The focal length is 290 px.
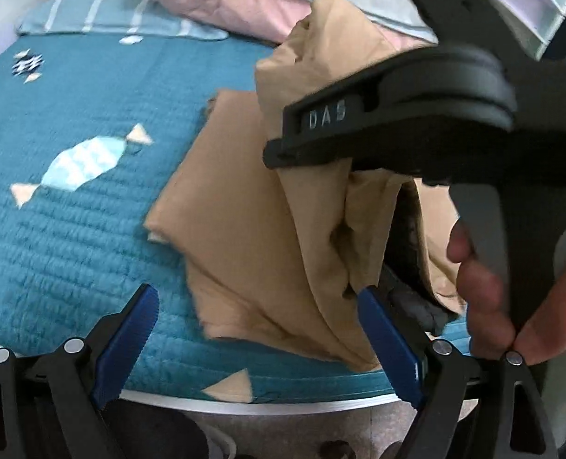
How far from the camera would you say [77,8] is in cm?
33.9

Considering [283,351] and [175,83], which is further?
[175,83]

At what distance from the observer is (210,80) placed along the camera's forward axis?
0.38 metres

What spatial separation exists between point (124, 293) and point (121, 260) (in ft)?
0.10

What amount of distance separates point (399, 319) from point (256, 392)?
0.532ft

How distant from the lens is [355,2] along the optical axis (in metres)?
0.40

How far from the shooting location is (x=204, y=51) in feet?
1.35

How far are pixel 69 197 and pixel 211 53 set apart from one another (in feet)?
1.13

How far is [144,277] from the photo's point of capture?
216mm

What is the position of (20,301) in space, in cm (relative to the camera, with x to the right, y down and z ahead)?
(-22.7, 6.9, 16.6)

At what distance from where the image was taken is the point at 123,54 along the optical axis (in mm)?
365

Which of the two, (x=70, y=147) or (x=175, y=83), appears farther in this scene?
(x=175, y=83)

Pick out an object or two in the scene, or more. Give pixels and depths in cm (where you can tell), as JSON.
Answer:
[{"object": "large tan garment", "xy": [258, 227]}, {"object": "teal quilted bed cover", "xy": [25, 200], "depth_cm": 21.0}]

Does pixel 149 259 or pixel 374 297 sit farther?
pixel 149 259

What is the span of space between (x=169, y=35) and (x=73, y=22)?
9.16 inches

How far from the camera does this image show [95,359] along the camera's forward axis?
64 millimetres

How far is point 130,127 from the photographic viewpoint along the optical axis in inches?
11.46

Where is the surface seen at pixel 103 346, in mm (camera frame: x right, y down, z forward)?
(-53, 37, 70)
